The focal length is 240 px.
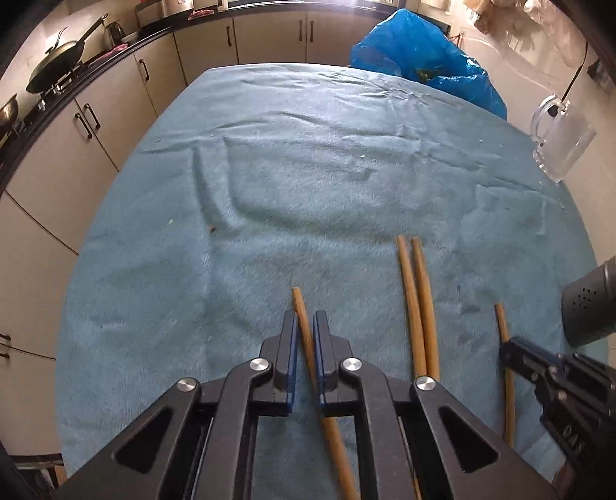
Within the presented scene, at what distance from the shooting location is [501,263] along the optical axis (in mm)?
148

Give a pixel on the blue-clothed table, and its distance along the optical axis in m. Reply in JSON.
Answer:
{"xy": [308, 173], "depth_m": 0.173}

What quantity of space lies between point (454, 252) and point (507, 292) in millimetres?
63

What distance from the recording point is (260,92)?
0.232 metres

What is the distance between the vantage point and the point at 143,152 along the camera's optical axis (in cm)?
18.5

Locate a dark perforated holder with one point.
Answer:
(589, 308)

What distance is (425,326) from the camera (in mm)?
126

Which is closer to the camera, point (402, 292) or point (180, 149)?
point (402, 292)

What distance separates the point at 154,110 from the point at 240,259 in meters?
1.223

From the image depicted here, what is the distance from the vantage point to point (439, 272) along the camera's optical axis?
0.469 feet

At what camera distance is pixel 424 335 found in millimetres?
125

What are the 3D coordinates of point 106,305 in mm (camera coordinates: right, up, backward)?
(-142, -34, -121)

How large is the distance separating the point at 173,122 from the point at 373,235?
24.6 cm

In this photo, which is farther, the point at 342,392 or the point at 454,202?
the point at 454,202

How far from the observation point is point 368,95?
0.239 metres

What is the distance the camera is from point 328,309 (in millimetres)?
131

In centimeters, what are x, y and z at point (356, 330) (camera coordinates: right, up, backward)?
(2.9, -4.1, -12.6)

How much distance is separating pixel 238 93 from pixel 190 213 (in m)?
0.188

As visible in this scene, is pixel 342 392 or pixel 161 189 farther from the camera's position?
pixel 161 189
